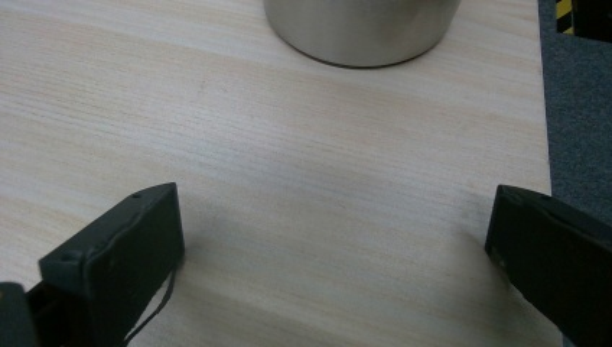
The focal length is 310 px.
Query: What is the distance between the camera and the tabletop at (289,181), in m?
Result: I'd estimate 0.108 m.
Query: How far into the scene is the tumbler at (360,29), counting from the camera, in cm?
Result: Somewhere near 11.4 cm.
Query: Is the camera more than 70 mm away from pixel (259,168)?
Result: Yes
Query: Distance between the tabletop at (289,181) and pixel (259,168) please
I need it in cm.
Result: I'd say 1.2 cm.
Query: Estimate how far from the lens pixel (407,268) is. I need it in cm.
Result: Roughly 9.5 cm from the viewpoint.
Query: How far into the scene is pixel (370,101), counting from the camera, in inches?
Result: 4.9 in, roughly.
